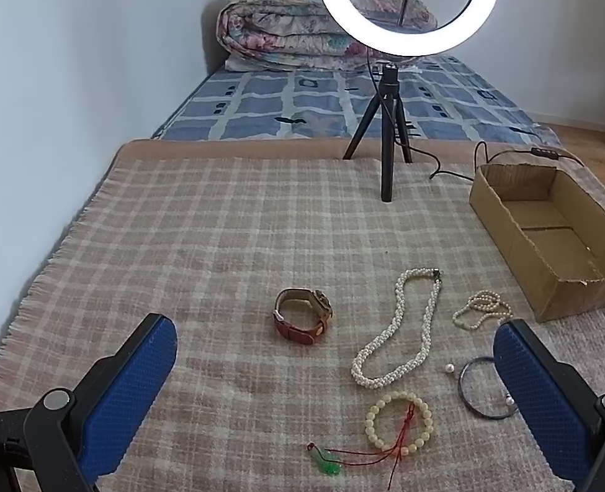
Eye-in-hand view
**Estimate how far from the lens the point at (x=205, y=313) is. Give it in mm.**
From where the picture was taken, the point at (x=205, y=313) is about 395 mm away.

**Which of the brown-strapped watch located at (x=303, y=317) or the checked blanket located at (x=219, y=241) is the shorter distance from the camera?**
Looking at the brown-strapped watch located at (x=303, y=317) and the checked blanket located at (x=219, y=241), what sits nearer the lens is the brown-strapped watch.

**Along the viewing direction, how far away is the tripod located at (x=392, y=128) in mm?**
The scene depth at the tripod located at (x=392, y=128) is 540 mm.

**Need depth of the point at (x=293, y=179) from the camera. Give it in mm.**
As far as I can tell, the point at (x=293, y=179) is 601 mm from the camera.

**Report the depth value at the point at (x=445, y=110). Give it in mm.**
From where the picture was taken, the point at (x=445, y=110) is about 917 mm away.

